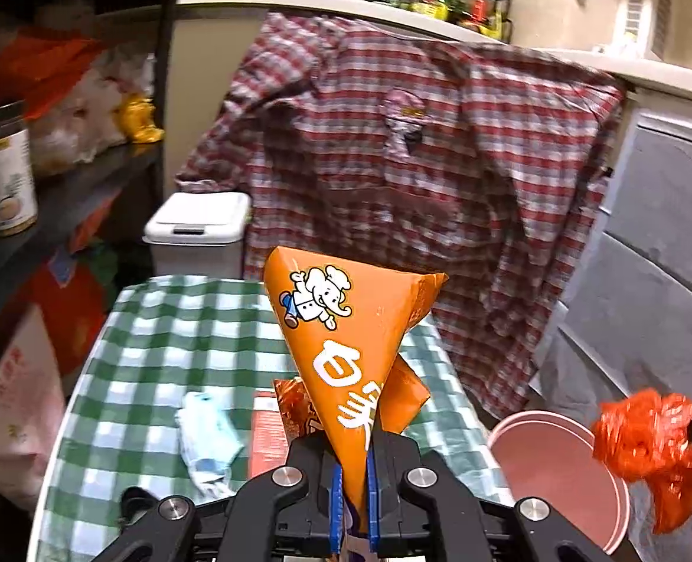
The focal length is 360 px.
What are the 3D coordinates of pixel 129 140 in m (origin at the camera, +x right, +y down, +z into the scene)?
(-0.481, -0.324, 0.662)

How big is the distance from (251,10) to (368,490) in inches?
34.12

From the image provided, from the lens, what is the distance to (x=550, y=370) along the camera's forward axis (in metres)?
0.576

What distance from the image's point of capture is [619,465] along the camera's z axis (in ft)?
0.415

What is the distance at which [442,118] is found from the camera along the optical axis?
0.642 metres

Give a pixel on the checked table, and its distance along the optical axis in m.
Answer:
(149,355), 0.388 m

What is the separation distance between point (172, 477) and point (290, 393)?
234 mm

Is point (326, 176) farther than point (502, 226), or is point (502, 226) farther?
point (326, 176)

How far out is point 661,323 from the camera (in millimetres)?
365

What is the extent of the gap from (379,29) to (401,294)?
76.0cm

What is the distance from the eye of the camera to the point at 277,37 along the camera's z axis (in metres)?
0.645

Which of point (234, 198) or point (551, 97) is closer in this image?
point (551, 97)

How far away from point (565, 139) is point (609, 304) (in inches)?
11.31

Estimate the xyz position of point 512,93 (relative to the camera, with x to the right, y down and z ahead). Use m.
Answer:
(0.290, -0.342, 0.538)

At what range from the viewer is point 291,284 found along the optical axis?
9.5 centimetres

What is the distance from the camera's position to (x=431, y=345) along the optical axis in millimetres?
503

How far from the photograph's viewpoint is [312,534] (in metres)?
0.057

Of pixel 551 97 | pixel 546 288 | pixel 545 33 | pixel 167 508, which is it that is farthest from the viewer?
pixel 545 33
